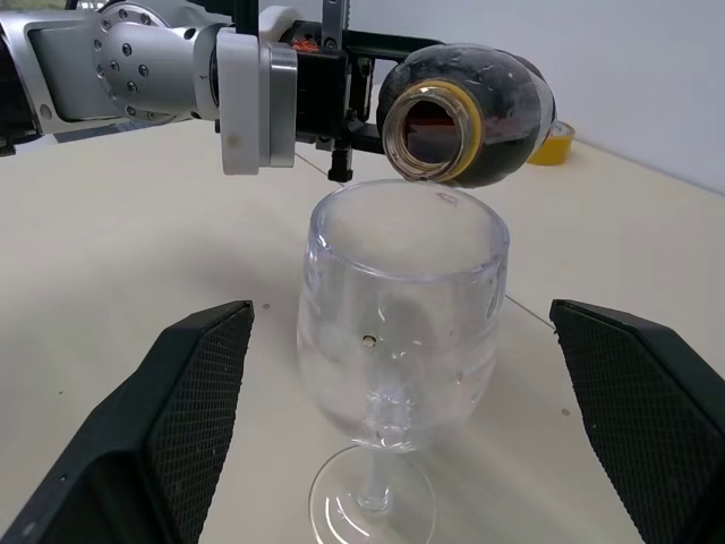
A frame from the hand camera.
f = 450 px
Depth to the spot at (19, 67), please.
22.6 centimetres
From the camera, how far is the spot at (167, 35)?
21.5 centimetres
Please tell me the depth of the spot at (156, 95) as seen from the camera.
22.6 centimetres
So is the spot at (697, 397) further from the camera than 3 centimetres, would you say? Yes or no?
yes
When you look at this picture and think about how far things are from the camera, which would you say is nearer, the spot at (291, 506) or the spot at (256, 77)?
the spot at (256, 77)
Distance, the spot at (167, 35) to the spot at (156, 95)?
2.9 centimetres
quick q: the spot at (530, 526) under 10 centimetres from the cam? Yes or no?
no
